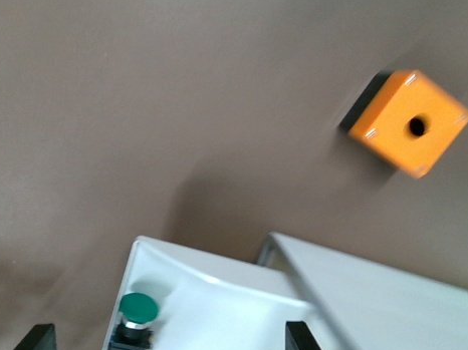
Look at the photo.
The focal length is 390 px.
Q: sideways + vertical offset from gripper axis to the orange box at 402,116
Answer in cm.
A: 20.6 right, 10.3 up
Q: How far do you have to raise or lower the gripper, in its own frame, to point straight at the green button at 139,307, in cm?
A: 6.9 down
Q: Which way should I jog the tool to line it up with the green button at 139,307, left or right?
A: left
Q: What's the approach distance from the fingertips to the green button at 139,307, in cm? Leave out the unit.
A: 18.0
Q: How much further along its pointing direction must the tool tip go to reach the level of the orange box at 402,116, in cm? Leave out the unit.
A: 20.9
